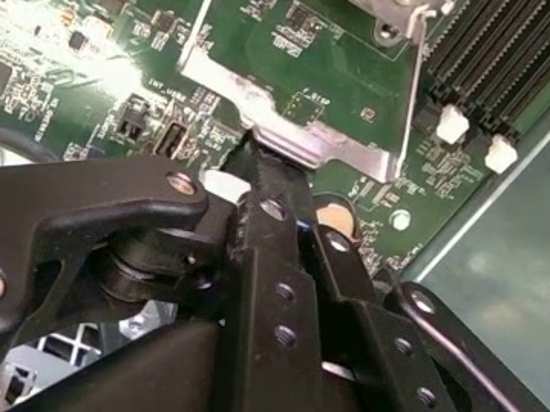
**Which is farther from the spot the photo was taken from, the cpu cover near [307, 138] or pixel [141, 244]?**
cpu cover near [307, 138]

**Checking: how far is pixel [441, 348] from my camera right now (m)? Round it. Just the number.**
0.11

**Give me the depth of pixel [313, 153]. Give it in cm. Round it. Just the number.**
16

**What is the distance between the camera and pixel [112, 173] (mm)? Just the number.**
105

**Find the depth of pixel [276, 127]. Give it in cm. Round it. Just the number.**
16

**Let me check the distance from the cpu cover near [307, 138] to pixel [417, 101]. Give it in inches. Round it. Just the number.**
2

